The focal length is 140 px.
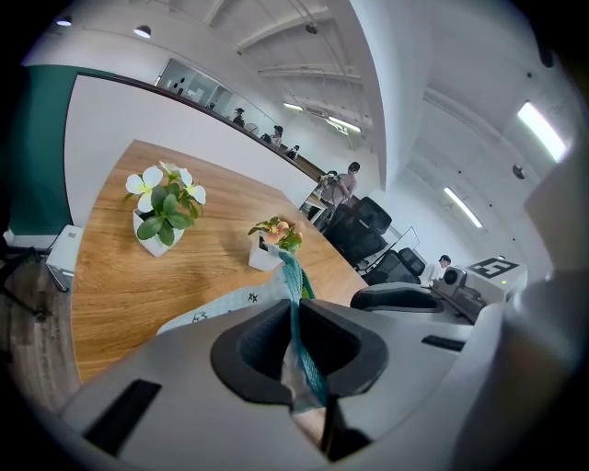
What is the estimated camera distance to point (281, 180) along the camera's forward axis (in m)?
1.042

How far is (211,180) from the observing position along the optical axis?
493 mm

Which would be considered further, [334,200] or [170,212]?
[334,200]

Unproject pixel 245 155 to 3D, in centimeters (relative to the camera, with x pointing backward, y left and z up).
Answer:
(-72.2, 27.5, 44.5)

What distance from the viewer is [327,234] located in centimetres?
127.1

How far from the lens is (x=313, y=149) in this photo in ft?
15.308

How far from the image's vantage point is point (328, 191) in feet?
7.745

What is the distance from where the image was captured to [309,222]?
3.065ft

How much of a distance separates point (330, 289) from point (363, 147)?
5.068 m

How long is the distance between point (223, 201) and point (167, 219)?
0.322m

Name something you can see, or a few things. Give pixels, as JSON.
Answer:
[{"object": "teal zipper strip", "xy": [297, 303]}]

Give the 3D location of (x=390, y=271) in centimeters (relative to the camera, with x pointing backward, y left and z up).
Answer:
(-131.9, -108.0, -43.4)

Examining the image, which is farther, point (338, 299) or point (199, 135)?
point (199, 135)

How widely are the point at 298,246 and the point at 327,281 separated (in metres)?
0.252

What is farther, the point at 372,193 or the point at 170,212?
the point at 372,193

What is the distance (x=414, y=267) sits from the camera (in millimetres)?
1202

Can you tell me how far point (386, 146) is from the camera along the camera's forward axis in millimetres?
1734

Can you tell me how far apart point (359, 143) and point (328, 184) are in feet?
10.050
